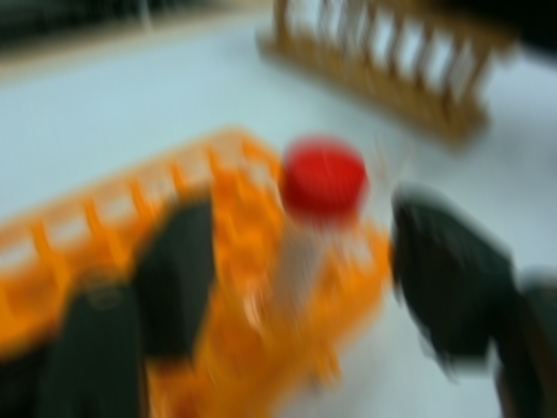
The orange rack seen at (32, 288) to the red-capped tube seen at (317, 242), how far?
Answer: About 117mm.
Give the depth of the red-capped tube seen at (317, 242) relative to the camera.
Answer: About 100mm.
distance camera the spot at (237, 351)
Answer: About 136mm.
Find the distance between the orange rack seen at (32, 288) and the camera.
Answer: About 144mm.
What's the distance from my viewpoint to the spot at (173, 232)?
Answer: About 81mm.
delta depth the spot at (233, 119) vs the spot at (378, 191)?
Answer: About 192mm.
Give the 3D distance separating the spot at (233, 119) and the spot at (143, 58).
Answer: About 144mm.
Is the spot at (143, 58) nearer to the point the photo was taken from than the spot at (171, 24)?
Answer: Yes.
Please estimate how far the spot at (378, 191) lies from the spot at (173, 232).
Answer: About 76mm.
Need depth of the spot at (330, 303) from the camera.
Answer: About 148mm.
